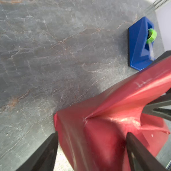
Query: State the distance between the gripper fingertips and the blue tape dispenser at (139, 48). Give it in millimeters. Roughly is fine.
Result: 318 mm
